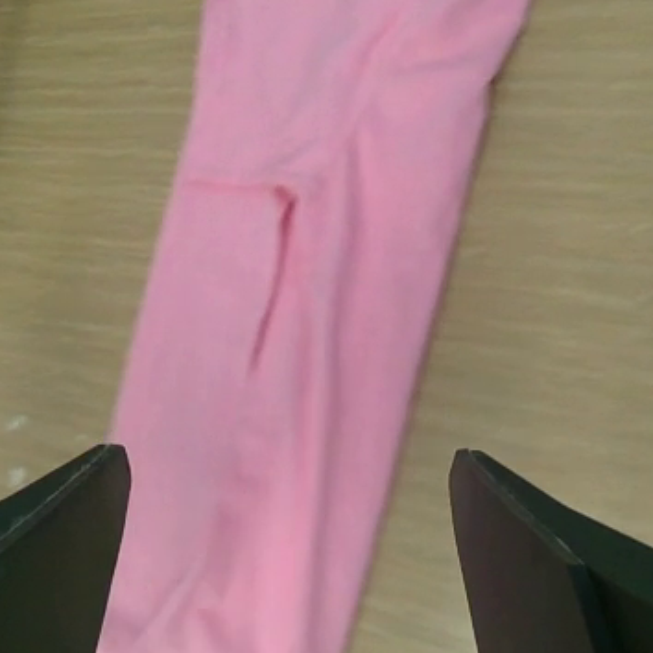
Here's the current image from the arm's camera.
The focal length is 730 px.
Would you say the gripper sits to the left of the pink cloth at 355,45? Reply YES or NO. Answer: YES.
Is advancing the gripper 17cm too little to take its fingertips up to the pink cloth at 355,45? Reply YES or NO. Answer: YES.
